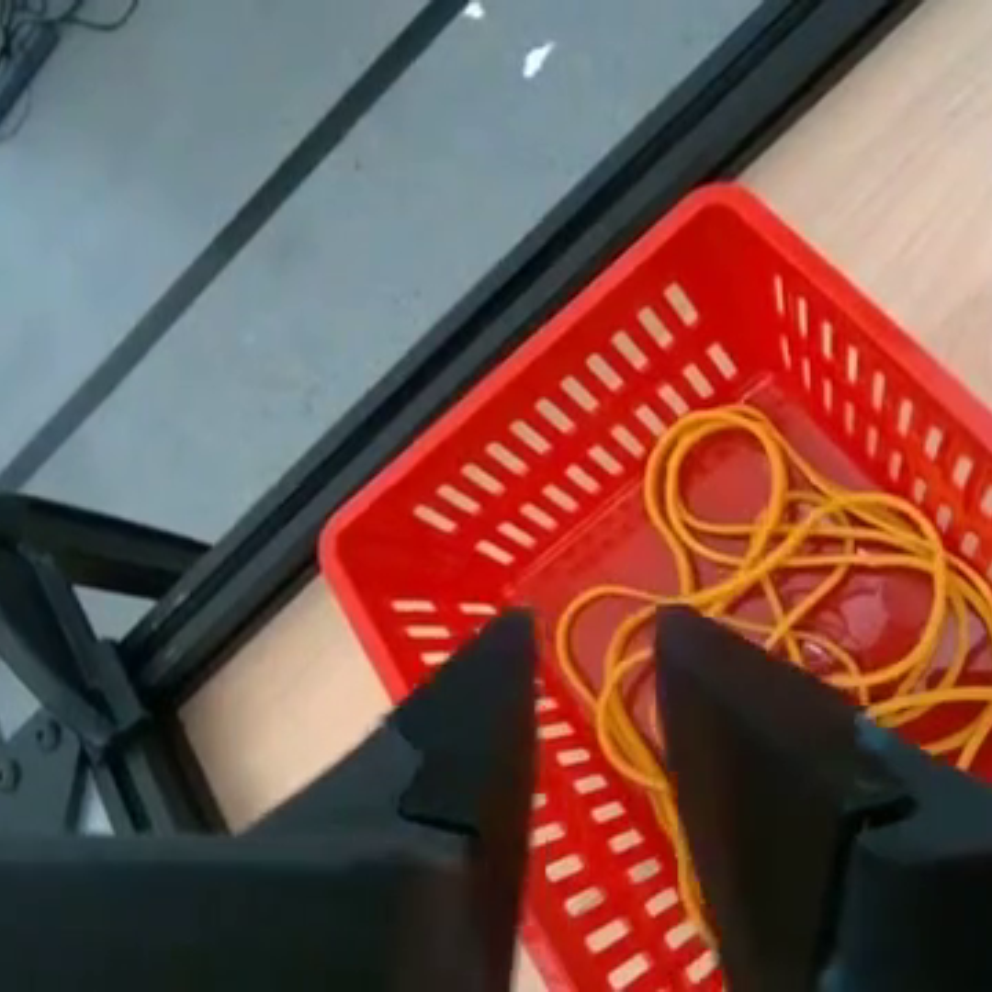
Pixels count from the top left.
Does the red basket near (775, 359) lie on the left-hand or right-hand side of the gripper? Easy: right.
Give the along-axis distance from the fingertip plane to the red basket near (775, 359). 0.104 m more.
